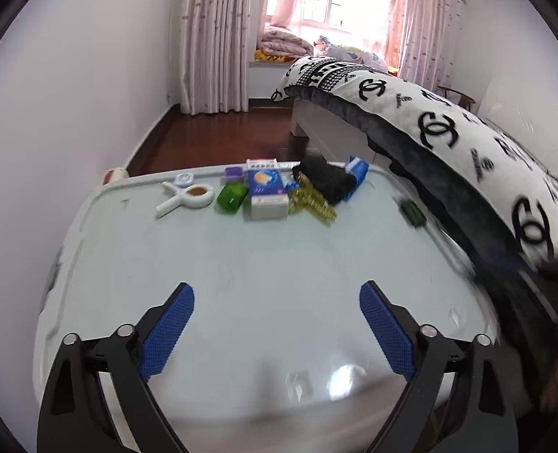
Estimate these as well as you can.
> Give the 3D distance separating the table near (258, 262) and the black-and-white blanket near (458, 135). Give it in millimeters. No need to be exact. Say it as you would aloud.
four hundred twenty-seven millimetres
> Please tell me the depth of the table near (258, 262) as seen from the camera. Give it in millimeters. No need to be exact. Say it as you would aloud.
two hundred sixty-four millimetres
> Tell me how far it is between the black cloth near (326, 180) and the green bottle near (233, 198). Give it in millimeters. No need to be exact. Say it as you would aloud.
one hundred forty-four millimetres
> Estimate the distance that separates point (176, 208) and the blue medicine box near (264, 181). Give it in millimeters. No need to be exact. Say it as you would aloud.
one hundred forty-one millimetres
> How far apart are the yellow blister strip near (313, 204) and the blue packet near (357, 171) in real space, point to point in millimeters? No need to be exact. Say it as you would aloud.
one hundred twenty-two millimetres
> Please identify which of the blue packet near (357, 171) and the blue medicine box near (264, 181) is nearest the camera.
the blue medicine box
